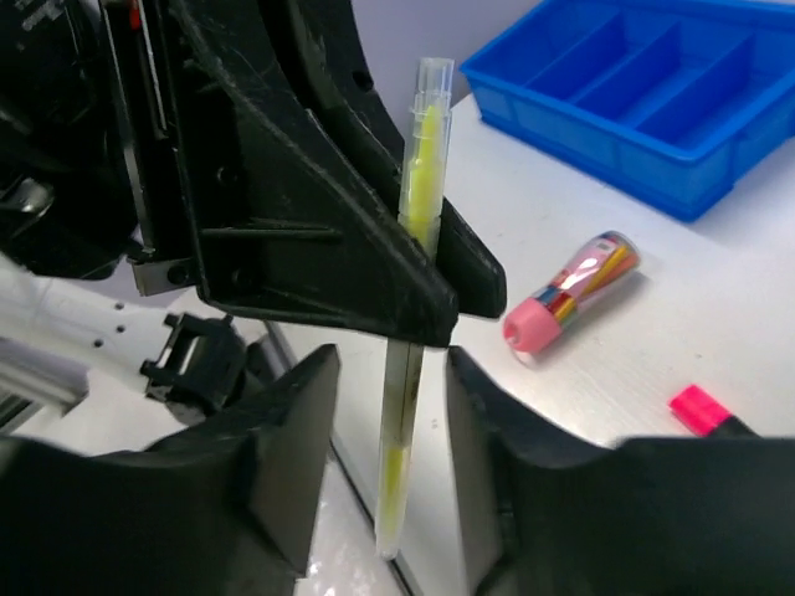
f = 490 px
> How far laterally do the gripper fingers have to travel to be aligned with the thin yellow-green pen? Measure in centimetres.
right 0.9 cm
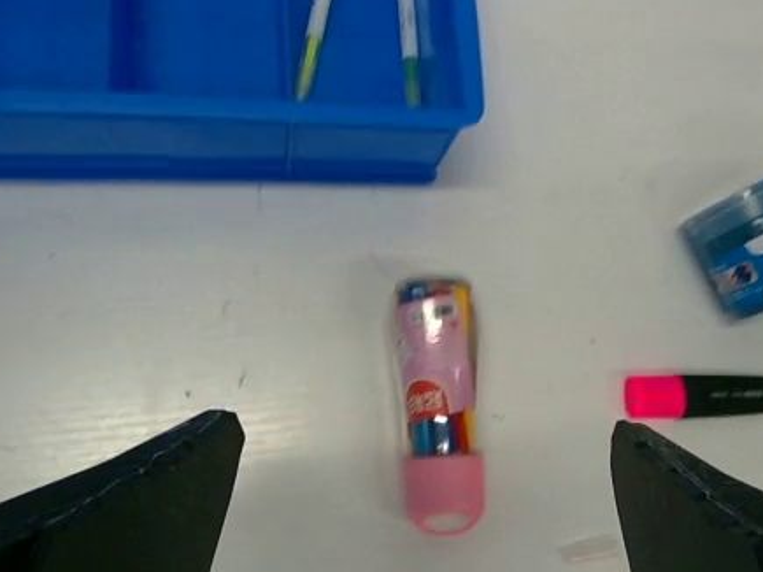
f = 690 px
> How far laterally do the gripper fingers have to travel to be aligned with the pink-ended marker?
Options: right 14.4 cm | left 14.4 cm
right 14.4 cm
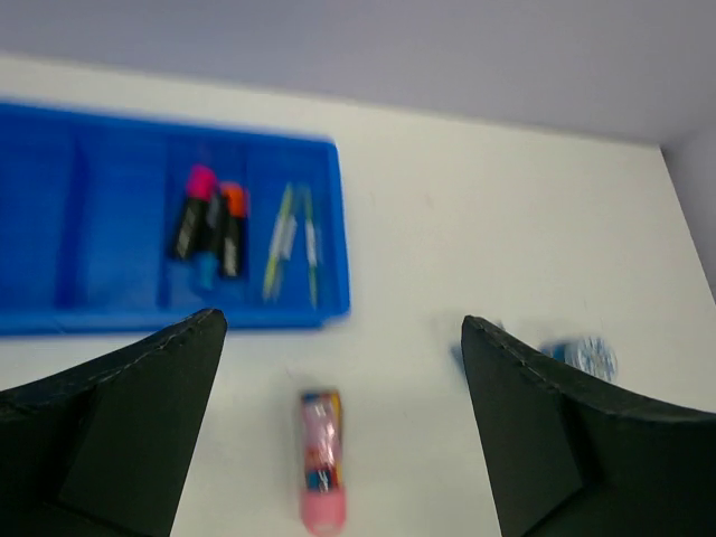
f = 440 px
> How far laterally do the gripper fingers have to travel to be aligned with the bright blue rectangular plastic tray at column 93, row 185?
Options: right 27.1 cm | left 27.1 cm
left 27.1 cm
